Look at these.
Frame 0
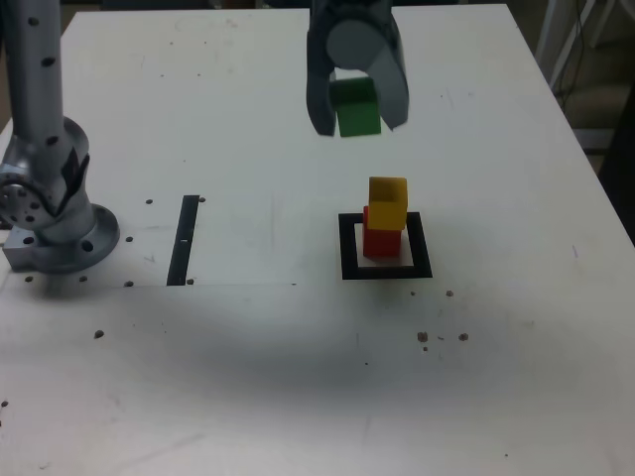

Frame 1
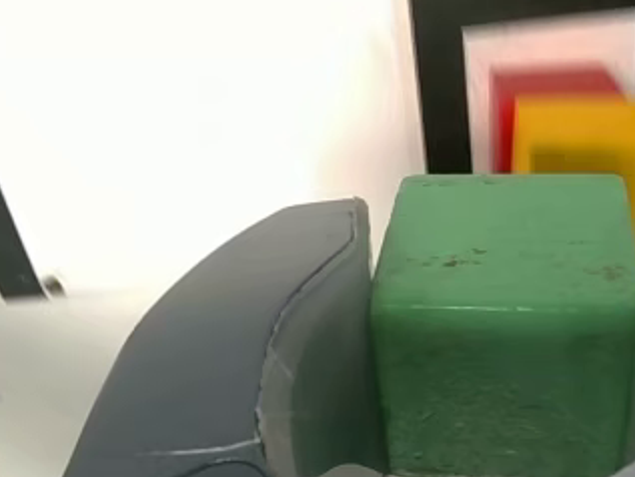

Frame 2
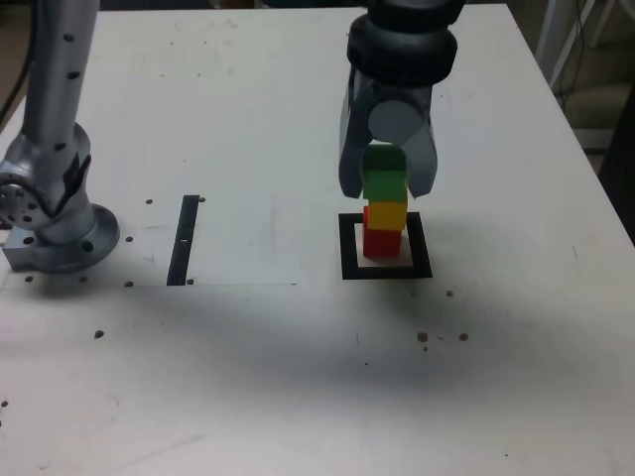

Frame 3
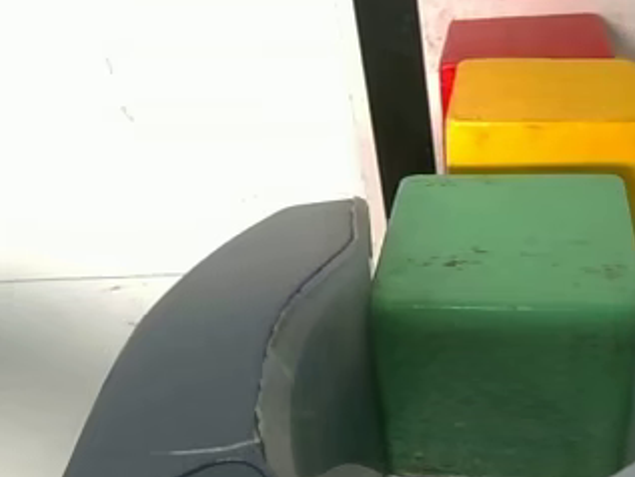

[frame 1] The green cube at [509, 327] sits 4.4 inches from the camera.
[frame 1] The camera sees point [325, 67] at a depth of 11.4 inches.
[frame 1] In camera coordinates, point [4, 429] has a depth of 15.3 inches.
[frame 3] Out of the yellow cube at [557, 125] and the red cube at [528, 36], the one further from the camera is the red cube.
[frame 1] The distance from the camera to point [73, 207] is 12.9 inches.
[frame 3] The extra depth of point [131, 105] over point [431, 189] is 4.6 inches.
